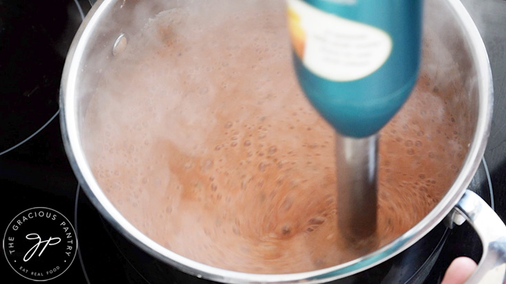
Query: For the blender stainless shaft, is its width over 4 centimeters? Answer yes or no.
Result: no
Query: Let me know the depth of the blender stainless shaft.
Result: Estimated at 58.0 centimeters.
